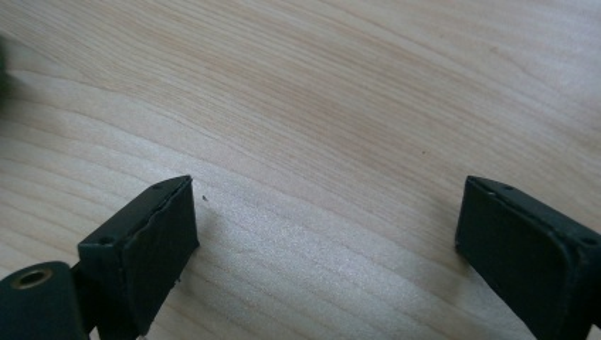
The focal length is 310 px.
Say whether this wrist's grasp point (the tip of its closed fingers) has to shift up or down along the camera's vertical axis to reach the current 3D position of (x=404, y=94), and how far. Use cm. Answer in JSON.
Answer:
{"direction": "up", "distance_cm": 3.7}

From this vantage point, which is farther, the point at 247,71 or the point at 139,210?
the point at 247,71

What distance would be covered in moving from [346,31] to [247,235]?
9.8 centimetres

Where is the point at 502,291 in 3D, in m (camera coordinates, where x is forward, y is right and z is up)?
(0.071, 0.047, -0.028)

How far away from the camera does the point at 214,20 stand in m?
0.139

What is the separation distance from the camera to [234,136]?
0.377ft

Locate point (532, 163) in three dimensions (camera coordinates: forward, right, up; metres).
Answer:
(0.112, 0.085, 0.002)

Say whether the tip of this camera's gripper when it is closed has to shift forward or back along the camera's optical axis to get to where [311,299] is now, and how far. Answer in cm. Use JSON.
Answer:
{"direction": "back", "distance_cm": 2.0}

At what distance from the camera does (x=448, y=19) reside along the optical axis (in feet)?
0.461

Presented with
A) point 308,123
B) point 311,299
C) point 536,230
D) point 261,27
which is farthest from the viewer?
point 261,27

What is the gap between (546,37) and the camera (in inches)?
5.37

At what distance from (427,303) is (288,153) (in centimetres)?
6.6

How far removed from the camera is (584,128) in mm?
118

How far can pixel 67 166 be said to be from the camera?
109mm

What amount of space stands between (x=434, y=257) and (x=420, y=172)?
29 millimetres

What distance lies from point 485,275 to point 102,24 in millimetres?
174

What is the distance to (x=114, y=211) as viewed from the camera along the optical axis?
103mm

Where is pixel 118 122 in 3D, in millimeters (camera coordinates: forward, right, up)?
(117, -69, 18)

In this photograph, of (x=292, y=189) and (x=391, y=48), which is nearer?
(x=292, y=189)

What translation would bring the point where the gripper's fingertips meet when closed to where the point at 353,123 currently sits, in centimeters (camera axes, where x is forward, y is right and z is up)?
(0.5, 1.2, 2.4)

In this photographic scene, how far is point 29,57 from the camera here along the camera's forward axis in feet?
0.426

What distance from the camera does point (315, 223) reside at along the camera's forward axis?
0.334 feet

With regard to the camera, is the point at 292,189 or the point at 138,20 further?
the point at 138,20

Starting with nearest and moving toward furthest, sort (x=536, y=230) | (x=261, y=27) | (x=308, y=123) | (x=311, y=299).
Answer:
(x=536, y=230) → (x=311, y=299) → (x=308, y=123) → (x=261, y=27)

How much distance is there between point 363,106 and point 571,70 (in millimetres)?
92

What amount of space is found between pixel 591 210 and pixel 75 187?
178 millimetres

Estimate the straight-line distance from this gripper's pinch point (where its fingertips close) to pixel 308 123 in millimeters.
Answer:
25
